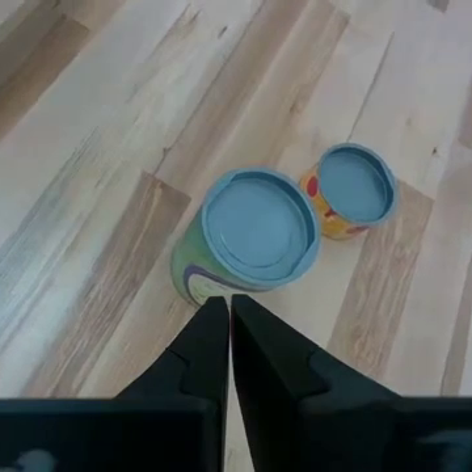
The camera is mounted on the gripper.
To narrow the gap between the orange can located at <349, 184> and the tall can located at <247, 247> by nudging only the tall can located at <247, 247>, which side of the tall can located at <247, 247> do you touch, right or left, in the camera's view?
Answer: left
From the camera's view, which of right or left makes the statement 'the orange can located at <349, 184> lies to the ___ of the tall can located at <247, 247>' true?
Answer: right
